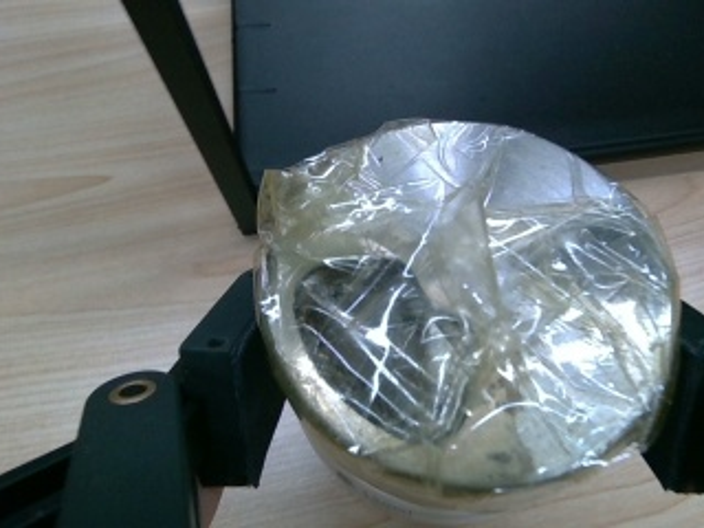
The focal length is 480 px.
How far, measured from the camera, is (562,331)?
0.066m

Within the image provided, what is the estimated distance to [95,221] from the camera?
0.205 m

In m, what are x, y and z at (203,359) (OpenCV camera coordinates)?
(-0.021, 0.014, 0.072)

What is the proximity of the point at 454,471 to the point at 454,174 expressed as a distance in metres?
0.046

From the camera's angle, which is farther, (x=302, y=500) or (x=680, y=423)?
(x=302, y=500)

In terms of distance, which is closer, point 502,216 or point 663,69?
point 502,216

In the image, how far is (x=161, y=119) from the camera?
230 mm

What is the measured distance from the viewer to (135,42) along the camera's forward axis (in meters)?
0.258

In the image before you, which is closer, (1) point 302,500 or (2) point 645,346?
(2) point 645,346

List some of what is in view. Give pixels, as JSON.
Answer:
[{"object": "film-covered jar", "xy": [465, 315]}]

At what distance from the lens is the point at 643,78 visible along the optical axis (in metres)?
0.213

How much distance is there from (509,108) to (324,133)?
83 mm

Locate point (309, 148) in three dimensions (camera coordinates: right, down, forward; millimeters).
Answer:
(-17, -48, 200)

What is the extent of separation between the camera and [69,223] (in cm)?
20.6

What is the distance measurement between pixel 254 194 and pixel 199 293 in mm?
44

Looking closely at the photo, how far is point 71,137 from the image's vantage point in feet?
0.749

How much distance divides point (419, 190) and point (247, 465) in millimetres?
51

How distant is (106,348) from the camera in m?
0.179
